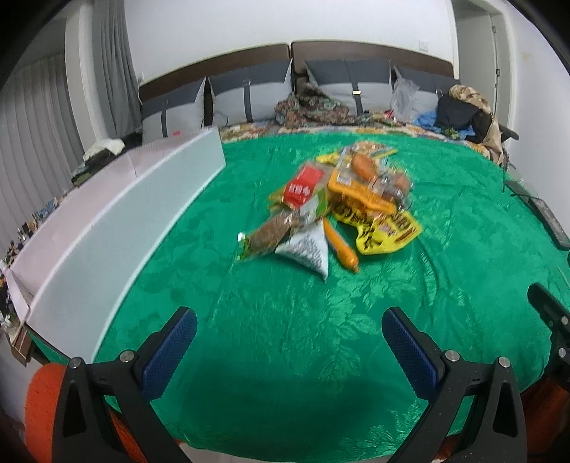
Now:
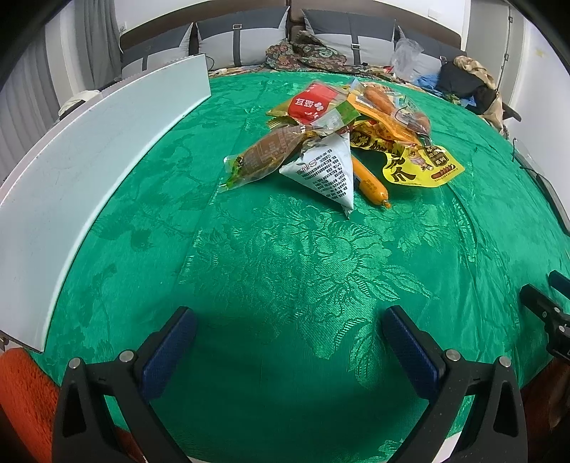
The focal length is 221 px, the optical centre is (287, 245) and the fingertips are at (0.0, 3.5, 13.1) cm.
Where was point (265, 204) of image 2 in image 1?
[267, 273]
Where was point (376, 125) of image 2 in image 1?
[355, 198]
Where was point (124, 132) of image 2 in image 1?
[157, 207]
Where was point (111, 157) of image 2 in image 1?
[148, 227]
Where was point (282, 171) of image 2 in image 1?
[277, 250]
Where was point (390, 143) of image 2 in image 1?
[365, 215]
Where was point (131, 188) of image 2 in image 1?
[166, 253]
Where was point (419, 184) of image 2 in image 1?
[384, 249]
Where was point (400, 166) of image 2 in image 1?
[370, 235]
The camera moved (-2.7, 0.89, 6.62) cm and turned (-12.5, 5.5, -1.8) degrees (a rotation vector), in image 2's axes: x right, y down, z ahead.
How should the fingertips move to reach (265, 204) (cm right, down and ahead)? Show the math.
Match in image 1: (267, 273)
Lens distortion: small
With the camera's turn undone = (267, 273) rotated by (12.5, -5.5, 1.8) degrees = (245, 224)
Shift in x = 245 - 265 = -20 px
Pixels from centre = 245 - 287 = -42 px
Depth = (focal length · move right - pixels from centre · move ahead) / shift = (221 · (-2.7) - (-42) · 6.62) / (-20) = (-596.7 - (-278.04)) / (-20) = -318.66 / (-20) = 15.9 cm
Right of the camera = (x - centre x) · depth / focal length = (265 - 287) · 15.9 / 221 = -1.6 cm
Down from the camera = (y - centre y) · depth / focal length = (204 - 245) · 15.9 / 221 = -2.9 cm
Offset = (right, down, depth) - fingertips = (-1.6, -2.9, 15.9) - (0.0, 3.5, 13.1) = (-1.6, -6.4, 2.8) cm
Would the fingertips close on that exact spot? no
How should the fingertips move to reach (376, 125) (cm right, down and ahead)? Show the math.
Match in image 1: (355, 198)
Lens distortion: too large to triangulate
Depth by eye ≈ 19.9 cm
Right of the camera ≈ 9.6 cm
Down from the camera ≈ -13.0 cm
Offset = (right, down, depth) - fingertips = (9.6, -13.0, 19.9) - (0.0, 3.5, 13.1) = (9.6, -16.5, 6.8) cm
Would the fingertips close on that exact spot? no
